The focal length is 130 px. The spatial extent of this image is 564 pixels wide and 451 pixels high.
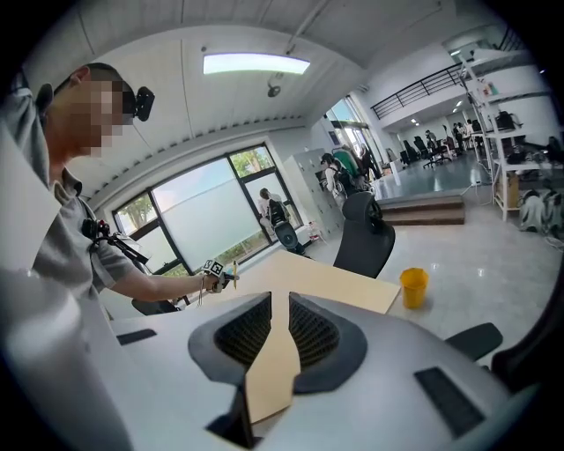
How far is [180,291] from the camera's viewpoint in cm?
47.1

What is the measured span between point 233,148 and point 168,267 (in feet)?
9.193

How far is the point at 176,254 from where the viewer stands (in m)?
2.165

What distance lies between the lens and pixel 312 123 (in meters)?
2.890

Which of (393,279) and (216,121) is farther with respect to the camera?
(216,121)

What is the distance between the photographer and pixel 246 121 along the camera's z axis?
2231mm

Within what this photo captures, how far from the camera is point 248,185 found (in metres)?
2.768

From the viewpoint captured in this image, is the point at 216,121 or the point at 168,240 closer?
the point at 216,121

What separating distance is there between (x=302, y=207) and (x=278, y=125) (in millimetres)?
1994

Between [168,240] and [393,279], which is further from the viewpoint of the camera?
[168,240]

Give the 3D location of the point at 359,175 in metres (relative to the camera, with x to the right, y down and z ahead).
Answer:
(2.158, -1.420, 3.136)

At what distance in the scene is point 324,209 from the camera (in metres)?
2.613

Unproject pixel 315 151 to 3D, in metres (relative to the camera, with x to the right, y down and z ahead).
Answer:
(0.786, -1.630, 2.554)

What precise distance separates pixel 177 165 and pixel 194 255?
1746 mm

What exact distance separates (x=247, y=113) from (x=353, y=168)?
285.1cm

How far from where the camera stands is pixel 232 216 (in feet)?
8.762

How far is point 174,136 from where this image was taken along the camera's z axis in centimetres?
156.4
